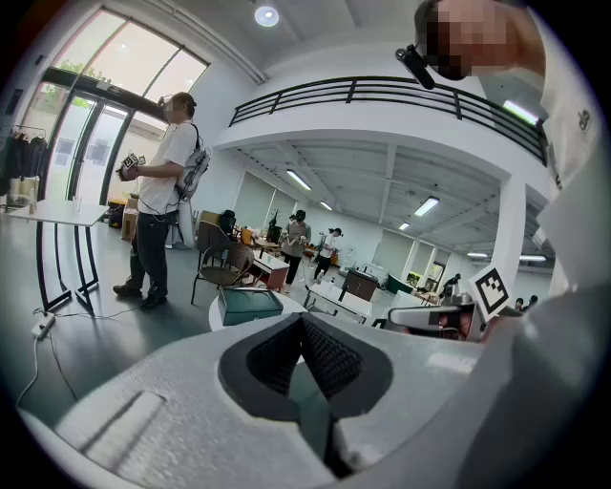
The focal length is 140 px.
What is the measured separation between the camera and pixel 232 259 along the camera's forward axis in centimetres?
156.7

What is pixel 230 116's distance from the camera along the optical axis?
3.043m

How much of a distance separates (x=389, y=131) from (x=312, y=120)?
41.78 inches

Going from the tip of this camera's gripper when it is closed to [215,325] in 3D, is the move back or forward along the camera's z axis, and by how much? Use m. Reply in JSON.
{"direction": "forward", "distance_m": 0.325}

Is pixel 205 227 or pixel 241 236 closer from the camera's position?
pixel 205 227

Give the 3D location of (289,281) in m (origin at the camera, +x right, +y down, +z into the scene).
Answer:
(-0.261, 0.936, 3.270)

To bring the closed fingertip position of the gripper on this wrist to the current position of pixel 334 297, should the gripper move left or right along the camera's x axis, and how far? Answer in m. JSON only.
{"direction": "right", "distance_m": 0.357}

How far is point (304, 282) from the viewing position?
12.218 feet

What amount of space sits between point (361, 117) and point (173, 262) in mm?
3411

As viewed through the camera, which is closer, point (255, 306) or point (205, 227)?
point (255, 306)

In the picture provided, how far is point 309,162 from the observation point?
334.7cm

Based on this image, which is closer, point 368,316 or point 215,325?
point 215,325

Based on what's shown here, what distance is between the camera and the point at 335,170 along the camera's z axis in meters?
2.947

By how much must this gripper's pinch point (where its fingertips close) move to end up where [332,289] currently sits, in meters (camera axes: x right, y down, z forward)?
(0.365, 0.523, 1.519)

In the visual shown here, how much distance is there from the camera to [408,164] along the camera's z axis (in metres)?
1.888

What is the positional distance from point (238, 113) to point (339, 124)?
11.175 ft

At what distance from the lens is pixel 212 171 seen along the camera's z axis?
3353 mm

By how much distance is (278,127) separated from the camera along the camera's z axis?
1.986m

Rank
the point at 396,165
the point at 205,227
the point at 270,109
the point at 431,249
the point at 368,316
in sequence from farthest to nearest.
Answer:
1. the point at 431,249
2. the point at 270,109
3. the point at 396,165
4. the point at 205,227
5. the point at 368,316

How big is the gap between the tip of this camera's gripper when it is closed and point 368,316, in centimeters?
151.0

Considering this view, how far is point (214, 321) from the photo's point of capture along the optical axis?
45.1cm

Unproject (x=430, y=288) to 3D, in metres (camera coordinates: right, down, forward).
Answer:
(4.772, 1.775, 4.144)

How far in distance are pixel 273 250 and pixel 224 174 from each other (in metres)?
2.905

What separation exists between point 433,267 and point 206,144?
8121mm

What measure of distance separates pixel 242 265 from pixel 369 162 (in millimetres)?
2763

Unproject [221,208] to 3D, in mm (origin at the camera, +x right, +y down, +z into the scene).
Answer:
(-2414, -979, 3988)

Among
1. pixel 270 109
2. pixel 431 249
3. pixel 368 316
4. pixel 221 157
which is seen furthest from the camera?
pixel 431 249
